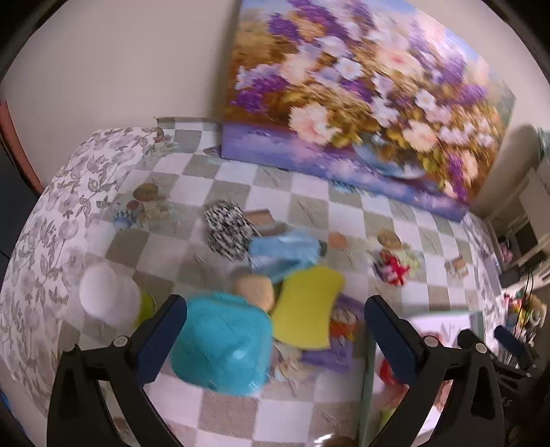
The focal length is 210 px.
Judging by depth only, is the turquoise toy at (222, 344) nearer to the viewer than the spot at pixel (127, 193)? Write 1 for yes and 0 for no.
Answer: 1
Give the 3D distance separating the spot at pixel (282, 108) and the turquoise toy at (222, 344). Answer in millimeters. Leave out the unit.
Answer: 335
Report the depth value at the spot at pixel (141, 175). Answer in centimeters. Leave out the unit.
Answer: 33.4
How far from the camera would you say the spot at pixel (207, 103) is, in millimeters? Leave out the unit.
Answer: 376
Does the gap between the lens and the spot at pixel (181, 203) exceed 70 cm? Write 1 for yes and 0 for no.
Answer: 0
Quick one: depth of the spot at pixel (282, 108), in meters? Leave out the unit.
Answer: 0.299
